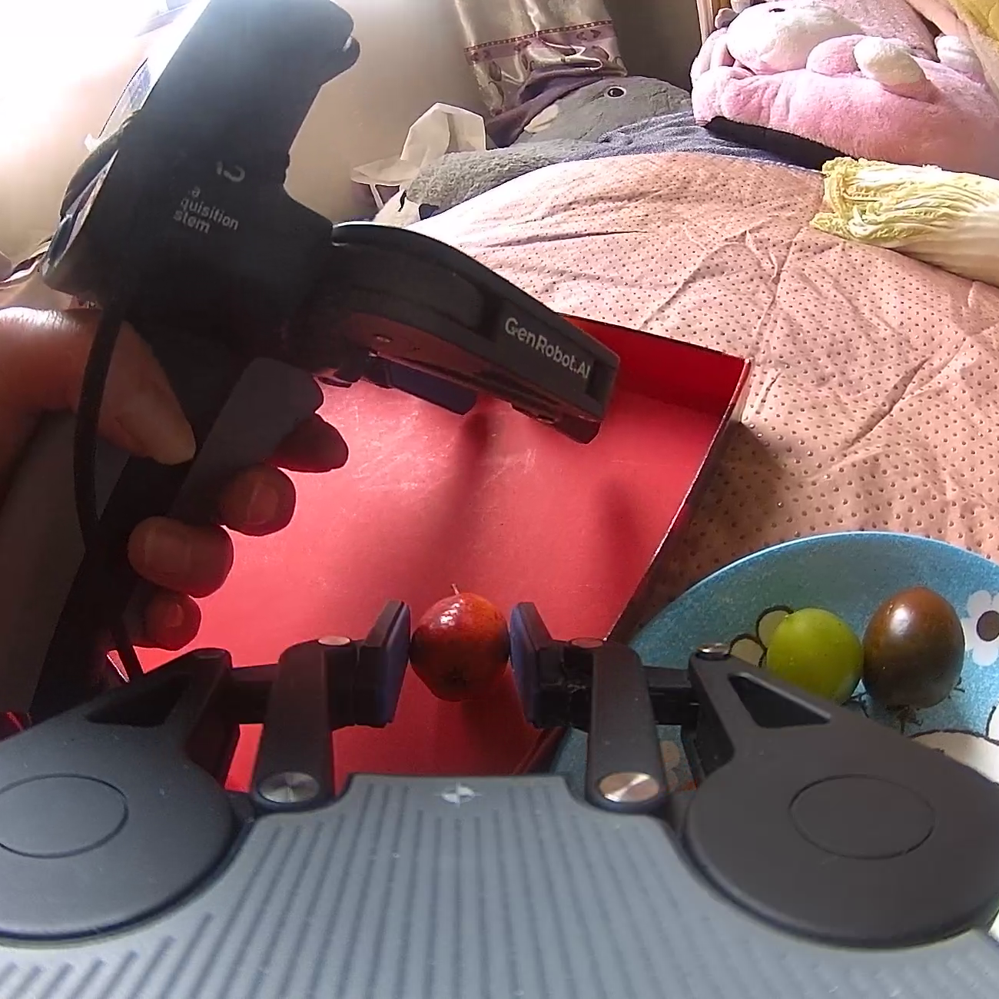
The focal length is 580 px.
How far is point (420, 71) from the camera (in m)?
1.213
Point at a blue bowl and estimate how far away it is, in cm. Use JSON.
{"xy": [826, 567], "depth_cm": 15.9}
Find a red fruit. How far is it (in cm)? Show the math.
Location: (459, 646)
Opposite edges: (424, 682), (497, 609)
Apparent span = √((497 − 424)² + (682 − 609)²) = 103 px
Actual span ≈ 2.5 cm
Distance = focal length × actual span / apparent span = 580 × 2.5 / 103 = 14.1 cm
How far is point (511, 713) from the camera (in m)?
0.167
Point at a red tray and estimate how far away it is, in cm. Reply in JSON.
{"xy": [489, 504], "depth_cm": 23.0}
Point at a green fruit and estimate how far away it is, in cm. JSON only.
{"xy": [813, 650], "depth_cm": 13.5}
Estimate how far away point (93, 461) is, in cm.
9.9
